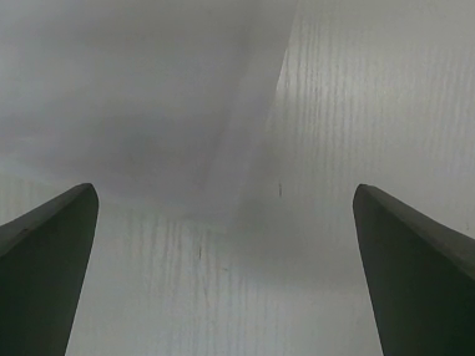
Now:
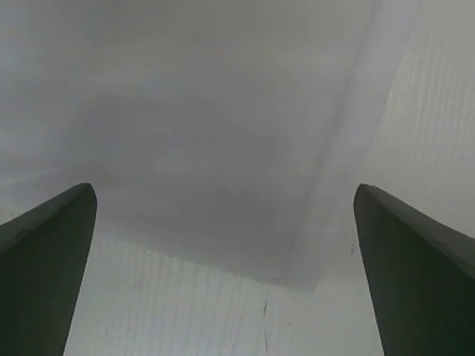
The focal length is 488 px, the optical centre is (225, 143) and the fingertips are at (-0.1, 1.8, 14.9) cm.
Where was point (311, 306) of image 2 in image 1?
[243, 249]
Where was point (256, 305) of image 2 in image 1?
[190, 249]
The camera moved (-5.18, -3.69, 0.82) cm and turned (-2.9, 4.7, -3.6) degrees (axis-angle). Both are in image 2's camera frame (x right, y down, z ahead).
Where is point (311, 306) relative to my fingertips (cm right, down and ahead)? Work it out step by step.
Match in image 1: (243, 249)
Lens distortion: small
Without the rotation = (243, 249) rotated by (2.9, -4.7, 3.6) degrees = (197, 223)
Shift in x = 197 - 311 = -114 px
Pixels from centre = 197 - 225 = -28 px
Depth = (focal length * move right - pixels from centre * move ahead) / shift = (488 * (-5.18) - (-28) * 0.82) / (-114) = (-2527.84 - (-22.96)) / (-114) = -2504.88 / (-114) = 22.0 cm
Right of the camera = (x - centre x) * depth / focal length = (311 - 225) * 22.0 / 488 = 3.9 cm
Down from the camera = (y - centre y) * depth / focal length = (306 - 143) * 22.0 / 488 = 7.3 cm
From the fingertips = (right, down, depth) - fingertips = (3.9, 7.3, 22.0) - (-0.1, 1.8, 14.9) = (4.0, 5.5, 7.1) cm
Would closing now pinch that exact spot? no
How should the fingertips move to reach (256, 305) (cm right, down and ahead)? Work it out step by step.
Match in image 1: (190, 249)
Lens distortion: small
Without the rotation = (190, 249) rotated by (2.9, -4.7, 3.6) degrees = (144, 221)
Shift in x = 144 - 256 = -112 px
Pixels from centre = 144 - 225 = -81 px
Depth = (focal length * move right - pixels from centre * move ahead) / shift = (488 * (-5.18) - (-81) * 0.82) / (-112) = (-2527.84 - (-66.42)) / (-112) = -2461.42 / (-112) = 22.0 cm
Right of the camera = (x - centre x) * depth / focal length = (256 - 225) * 22.0 / 488 = 1.4 cm
Down from the camera = (y - centre y) * depth / focal length = (305 - 143) * 22.0 / 488 = 7.3 cm
From the fingertips = (right, down, depth) - fingertips = (1.4, 7.3, 22.0) - (-0.1, 1.8, 14.9) = (1.5, 5.5, 7.1) cm
Would closing now pinch that exact spot? no
